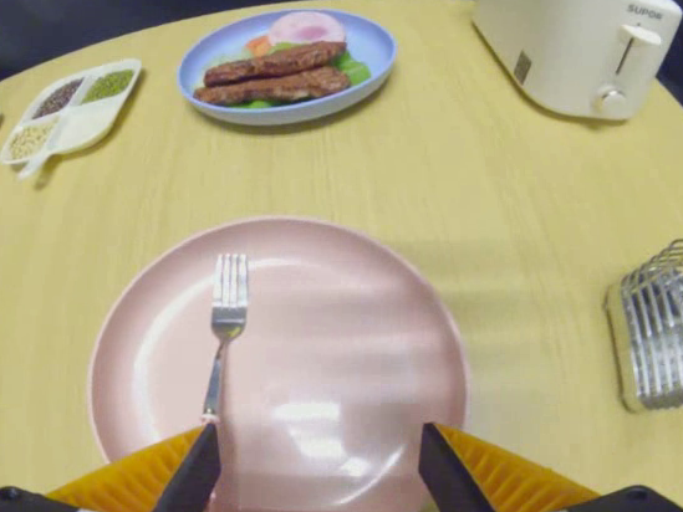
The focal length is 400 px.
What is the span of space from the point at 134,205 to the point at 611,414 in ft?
1.198

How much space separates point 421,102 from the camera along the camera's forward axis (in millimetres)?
323

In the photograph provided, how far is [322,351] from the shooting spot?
211 millimetres

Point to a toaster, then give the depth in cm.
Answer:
(576, 26), 21.0 cm

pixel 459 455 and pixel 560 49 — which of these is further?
pixel 560 49

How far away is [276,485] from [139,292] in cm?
14.5

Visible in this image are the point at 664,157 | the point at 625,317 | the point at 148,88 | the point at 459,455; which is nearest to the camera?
the point at 459,455

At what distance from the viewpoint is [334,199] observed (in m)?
0.271

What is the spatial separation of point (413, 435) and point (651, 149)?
37.0cm

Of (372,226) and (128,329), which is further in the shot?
(372,226)

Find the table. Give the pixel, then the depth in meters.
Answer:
(519,180), 0.275 meters

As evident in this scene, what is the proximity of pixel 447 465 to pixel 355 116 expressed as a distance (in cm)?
29.4

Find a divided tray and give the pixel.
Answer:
(72, 109)

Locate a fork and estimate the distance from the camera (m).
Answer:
[224, 331], 0.218 m

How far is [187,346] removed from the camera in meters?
0.213

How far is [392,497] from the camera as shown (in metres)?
0.162

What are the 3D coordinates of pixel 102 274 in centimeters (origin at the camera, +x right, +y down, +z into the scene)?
(-16.7, 1.4, 24.5)

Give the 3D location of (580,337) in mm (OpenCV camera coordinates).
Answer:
(146, 56, 209)

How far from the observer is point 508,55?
0.317 metres

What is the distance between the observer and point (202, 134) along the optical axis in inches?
12.15

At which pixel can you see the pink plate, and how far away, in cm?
(382, 367), 20.3 cm

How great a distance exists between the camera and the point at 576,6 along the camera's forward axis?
19.4 cm
